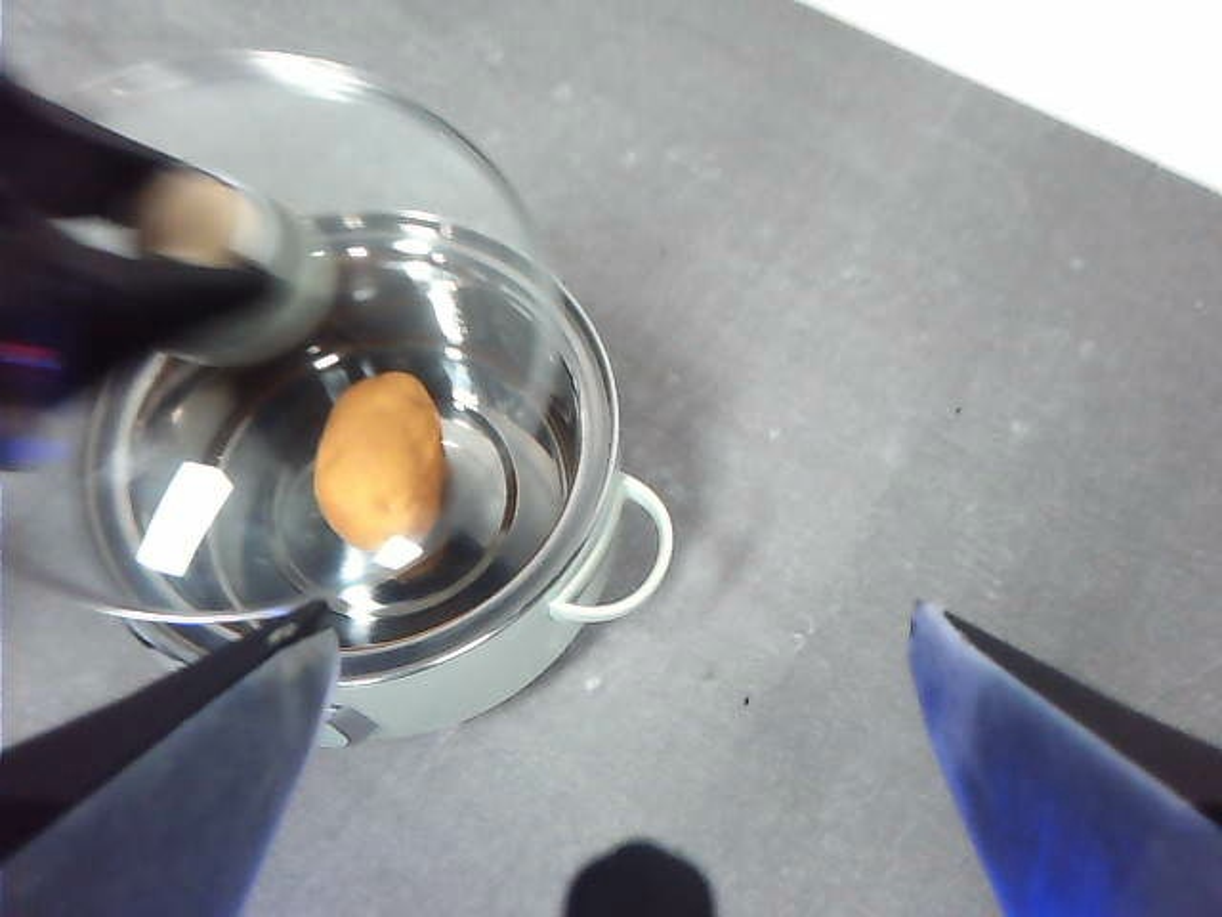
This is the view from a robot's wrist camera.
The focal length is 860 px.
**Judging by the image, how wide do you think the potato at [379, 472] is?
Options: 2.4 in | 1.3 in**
2.4 in

